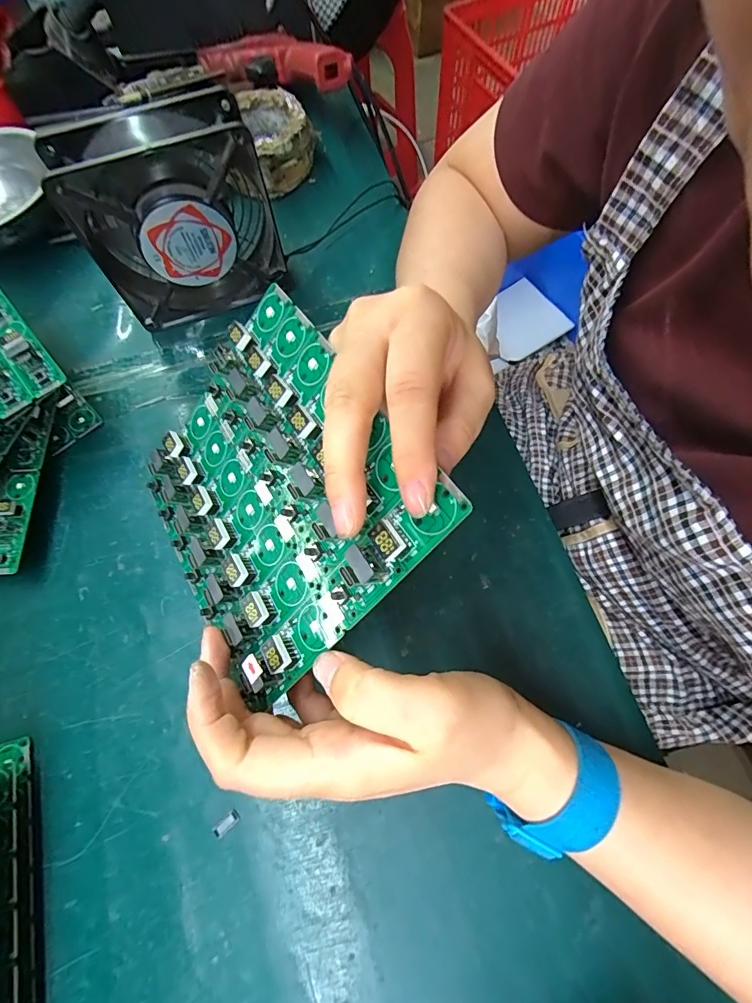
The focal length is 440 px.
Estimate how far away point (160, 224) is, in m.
0.278
